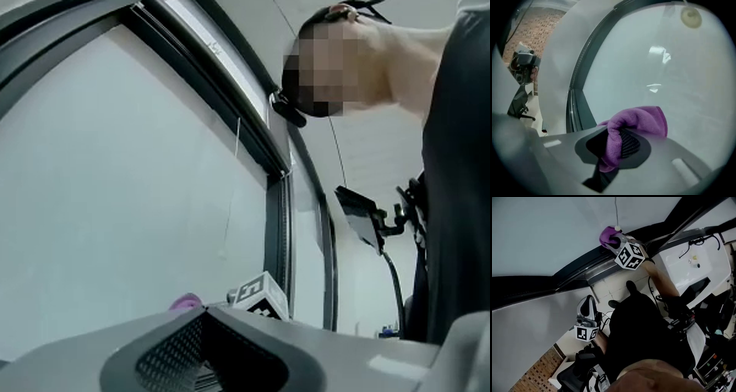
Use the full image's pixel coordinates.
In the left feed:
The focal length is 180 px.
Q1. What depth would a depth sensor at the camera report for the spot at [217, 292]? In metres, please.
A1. 0.433 metres

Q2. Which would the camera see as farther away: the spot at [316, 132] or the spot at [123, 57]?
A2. the spot at [316, 132]

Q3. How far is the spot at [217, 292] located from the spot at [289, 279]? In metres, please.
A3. 0.322 metres

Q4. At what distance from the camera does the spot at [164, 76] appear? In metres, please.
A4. 0.423 metres

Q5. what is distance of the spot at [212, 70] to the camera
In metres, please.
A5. 0.463 metres

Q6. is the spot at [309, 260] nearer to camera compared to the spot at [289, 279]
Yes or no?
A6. no

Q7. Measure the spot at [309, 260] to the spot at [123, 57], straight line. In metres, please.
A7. 1.536 metres

